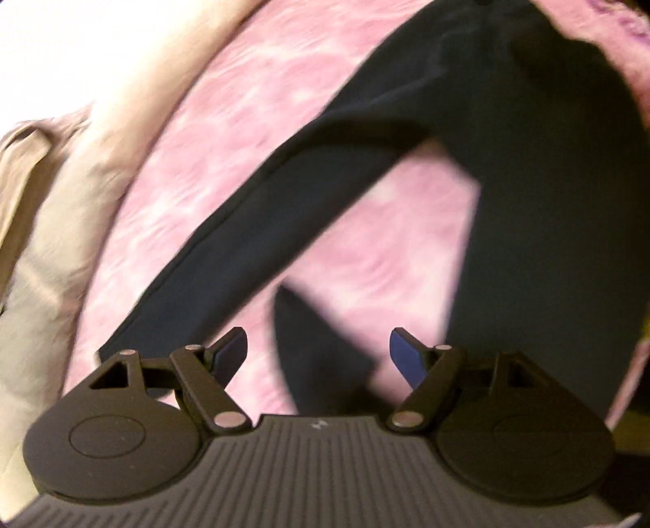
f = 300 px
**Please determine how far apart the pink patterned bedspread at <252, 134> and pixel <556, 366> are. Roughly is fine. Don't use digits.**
Forty-two centimetres

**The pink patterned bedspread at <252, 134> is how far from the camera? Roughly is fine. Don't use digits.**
Thirty-seven centimetres

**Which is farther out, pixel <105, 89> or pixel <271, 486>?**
Pixel <105, 89>

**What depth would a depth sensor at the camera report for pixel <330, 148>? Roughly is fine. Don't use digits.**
Thirty centimetres

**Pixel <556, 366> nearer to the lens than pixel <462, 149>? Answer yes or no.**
Yes

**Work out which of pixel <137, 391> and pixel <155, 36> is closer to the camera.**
Pixel <137, 391>

